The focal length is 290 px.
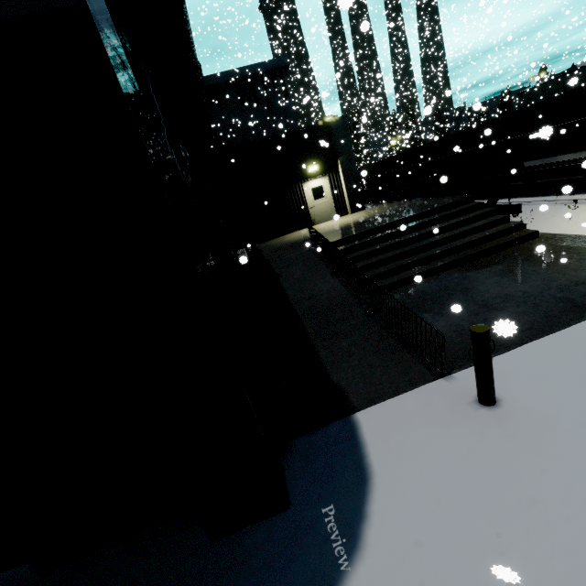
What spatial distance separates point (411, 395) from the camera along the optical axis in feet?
14.9

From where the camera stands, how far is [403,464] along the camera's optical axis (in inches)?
139

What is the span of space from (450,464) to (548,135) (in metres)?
5.07

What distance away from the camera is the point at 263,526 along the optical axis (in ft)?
10.9

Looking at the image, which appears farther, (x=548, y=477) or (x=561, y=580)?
(x=548, y=477)

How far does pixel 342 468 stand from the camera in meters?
3.72

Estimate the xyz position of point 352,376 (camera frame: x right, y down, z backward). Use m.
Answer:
(1.08, 1.51, -5.27)

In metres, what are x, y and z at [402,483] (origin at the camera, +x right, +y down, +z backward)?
(1.25, 2.18, -3.34)

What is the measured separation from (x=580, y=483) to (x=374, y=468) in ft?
6.47

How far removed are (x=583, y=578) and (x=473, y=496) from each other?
0.84m

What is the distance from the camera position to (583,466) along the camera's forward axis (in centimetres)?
298

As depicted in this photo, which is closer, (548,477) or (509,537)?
(509,537)

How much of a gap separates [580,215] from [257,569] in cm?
1415

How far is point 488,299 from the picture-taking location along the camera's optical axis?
263 inches

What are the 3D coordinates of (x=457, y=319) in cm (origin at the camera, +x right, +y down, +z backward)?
(354, 56, -631)

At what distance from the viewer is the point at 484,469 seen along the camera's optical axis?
323 cm

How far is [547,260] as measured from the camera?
7691 mm

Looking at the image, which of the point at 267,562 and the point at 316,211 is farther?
the point at 316,211

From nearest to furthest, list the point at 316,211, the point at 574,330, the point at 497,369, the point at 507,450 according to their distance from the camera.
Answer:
the point at 507,450 → the point at 497,369 → the point at 574,330 → the point at 316,211

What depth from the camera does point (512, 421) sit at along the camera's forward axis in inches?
144

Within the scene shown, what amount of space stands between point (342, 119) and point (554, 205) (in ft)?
34.4

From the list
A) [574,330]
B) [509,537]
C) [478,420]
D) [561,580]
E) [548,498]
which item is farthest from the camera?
[574,330]

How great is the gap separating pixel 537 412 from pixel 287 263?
7509 mm
